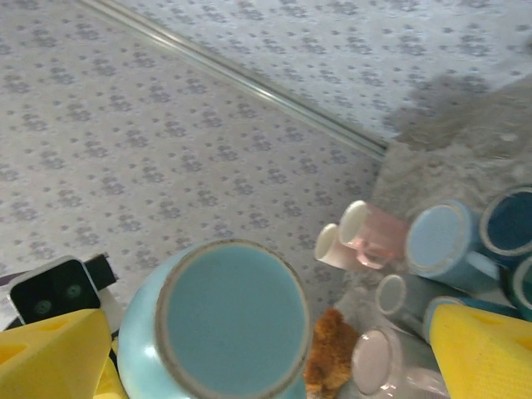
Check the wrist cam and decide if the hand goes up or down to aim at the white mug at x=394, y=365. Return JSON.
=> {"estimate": "down"}
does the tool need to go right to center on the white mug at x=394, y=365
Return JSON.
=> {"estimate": true}
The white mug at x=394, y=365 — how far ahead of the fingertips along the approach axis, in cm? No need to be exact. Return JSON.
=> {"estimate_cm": 16}
